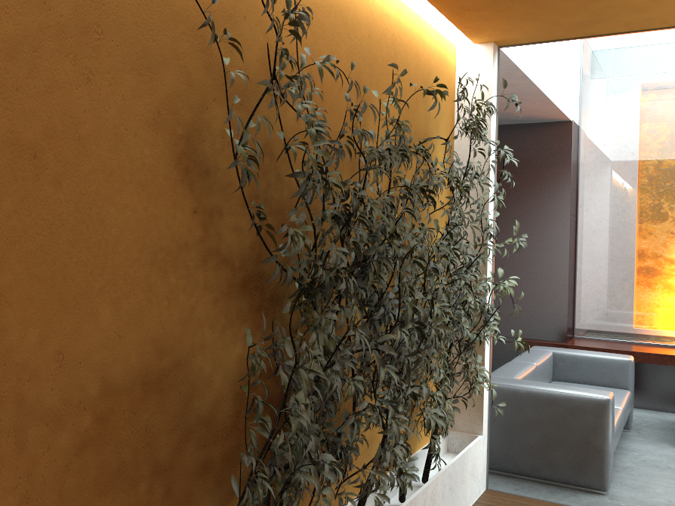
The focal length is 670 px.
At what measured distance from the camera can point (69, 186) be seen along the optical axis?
5.72 feet

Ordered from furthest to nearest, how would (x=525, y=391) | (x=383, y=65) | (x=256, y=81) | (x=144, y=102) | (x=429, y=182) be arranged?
(x=525, y=391), (x=383, y=65), (x=429, y=182), (x=256, y=81), (x=144, y=102)

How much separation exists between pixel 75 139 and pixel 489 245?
290cm

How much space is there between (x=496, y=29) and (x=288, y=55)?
7.68ft

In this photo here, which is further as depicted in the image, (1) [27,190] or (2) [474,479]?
(2) [474,479]

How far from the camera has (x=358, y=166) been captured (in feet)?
10.7

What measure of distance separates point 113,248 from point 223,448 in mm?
889

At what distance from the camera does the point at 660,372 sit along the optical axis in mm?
6868

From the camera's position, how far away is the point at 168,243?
6.85 ft

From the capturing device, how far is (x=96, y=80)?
1807 mm

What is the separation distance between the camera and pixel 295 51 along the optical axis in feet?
8.88

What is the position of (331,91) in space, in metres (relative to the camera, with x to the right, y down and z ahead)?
(-0.03, -0.73, 2.99)

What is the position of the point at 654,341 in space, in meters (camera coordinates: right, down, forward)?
(3.42, 0.96, 7.32)

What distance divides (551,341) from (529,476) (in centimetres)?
281

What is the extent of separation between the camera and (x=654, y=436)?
19.7ft

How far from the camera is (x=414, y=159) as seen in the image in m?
3.90

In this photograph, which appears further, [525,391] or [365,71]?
[525,391]

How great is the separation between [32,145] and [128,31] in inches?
19.1

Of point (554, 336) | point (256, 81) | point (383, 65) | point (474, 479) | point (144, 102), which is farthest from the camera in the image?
point (554, 336)

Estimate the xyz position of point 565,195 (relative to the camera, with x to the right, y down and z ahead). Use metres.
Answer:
(2.45, -0.62, 7.26)

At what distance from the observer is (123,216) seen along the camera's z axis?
1916mm

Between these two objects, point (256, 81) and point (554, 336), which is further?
point (554, 336)

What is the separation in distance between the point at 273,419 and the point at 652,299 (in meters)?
5.92
